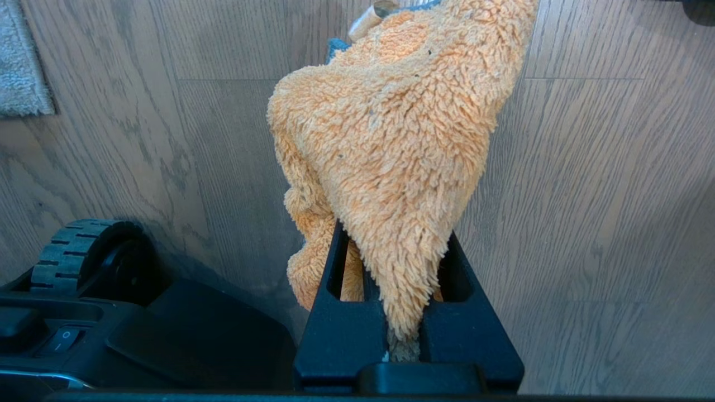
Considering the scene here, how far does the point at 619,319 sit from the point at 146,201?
2.312ft

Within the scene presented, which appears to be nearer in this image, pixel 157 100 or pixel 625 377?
pixel 157 100

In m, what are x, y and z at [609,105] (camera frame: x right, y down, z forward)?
(0.283, -0.105, 0.398)

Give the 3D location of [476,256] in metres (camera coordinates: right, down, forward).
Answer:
(0.164, 0.080, 0.495)

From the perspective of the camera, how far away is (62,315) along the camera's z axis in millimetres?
338

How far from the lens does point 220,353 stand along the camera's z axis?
1.416ft

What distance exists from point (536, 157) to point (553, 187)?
0.049m

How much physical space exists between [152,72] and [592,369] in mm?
774

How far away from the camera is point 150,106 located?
418mm

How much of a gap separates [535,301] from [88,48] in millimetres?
658

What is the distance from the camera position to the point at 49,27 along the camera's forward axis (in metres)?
0.383

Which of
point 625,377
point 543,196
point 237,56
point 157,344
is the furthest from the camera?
point 625,377

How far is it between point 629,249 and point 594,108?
21.7cm

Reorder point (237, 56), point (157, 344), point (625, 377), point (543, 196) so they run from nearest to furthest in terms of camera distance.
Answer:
point (157, 344) → point (237, 56) → point (543, 196) → point (625, 377)

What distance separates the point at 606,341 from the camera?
557 millimetres

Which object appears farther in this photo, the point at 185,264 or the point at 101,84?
the point at 185,264

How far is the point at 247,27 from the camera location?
1.233 feet

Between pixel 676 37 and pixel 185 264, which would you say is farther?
pixel 185 264

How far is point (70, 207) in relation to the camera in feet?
1.586

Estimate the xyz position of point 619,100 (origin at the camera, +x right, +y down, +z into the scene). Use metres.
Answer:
(0.293, -0.109, 0.396)

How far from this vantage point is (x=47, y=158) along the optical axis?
0.452 m

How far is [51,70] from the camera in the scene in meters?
0.403

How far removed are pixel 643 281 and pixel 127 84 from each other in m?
0.722
